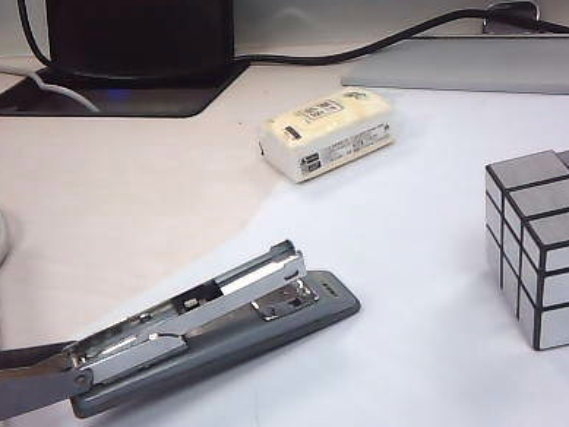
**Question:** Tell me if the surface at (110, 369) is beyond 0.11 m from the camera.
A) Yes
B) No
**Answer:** A)

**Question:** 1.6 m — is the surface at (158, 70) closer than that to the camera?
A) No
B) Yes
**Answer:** B)

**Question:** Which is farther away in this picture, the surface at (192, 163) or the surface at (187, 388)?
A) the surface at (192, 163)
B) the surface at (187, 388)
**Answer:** A)

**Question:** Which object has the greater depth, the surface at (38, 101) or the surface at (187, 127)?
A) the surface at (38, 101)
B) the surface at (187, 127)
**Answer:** A)

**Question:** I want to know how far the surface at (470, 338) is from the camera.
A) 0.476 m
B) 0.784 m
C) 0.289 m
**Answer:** C)

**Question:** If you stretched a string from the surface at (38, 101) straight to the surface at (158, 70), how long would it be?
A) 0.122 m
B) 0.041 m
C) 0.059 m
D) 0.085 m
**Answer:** A)

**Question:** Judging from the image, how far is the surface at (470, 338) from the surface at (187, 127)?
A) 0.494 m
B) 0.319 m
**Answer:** B)

